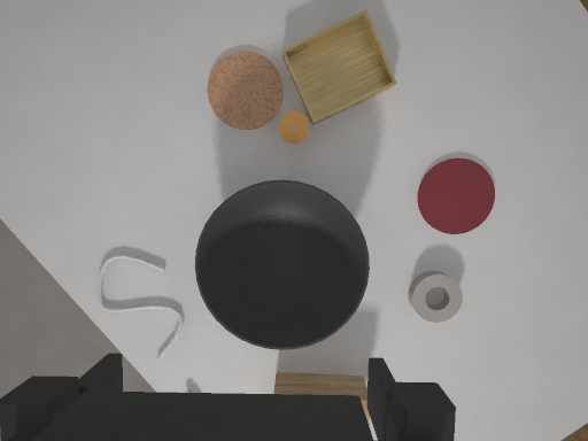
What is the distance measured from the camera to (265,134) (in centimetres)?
47.3

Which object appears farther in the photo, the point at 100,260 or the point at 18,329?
the point at 18,329

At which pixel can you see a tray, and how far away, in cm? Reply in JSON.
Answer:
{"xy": [339, 67], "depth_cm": 45.8}

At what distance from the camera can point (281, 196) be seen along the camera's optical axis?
1.487 ft

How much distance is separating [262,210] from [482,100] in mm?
313

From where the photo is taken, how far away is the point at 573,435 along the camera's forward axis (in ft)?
5.07

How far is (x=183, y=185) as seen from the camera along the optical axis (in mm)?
483

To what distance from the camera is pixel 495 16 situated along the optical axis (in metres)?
0.45

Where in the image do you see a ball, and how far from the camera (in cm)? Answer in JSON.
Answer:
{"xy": [294, 128], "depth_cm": 43.3}

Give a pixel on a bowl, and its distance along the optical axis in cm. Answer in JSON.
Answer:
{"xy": [281, 264], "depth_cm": 49.2}

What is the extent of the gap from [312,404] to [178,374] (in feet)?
1.60

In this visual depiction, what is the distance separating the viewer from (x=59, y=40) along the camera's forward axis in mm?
461

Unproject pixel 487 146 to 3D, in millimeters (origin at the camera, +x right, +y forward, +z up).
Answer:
(249, 471, 95)

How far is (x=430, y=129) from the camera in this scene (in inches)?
18.48

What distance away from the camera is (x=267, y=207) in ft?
1.53

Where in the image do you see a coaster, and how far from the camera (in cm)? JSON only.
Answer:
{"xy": [245, 90], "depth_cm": 46.2}

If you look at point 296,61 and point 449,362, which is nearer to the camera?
point 296,61

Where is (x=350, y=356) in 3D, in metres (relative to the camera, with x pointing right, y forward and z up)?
(0.080, 0.512, -0.191)

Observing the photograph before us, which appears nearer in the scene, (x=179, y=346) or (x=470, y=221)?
(x=470, y=221)

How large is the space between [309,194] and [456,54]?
0.839 ft

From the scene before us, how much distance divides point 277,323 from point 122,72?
37.4 centimetres
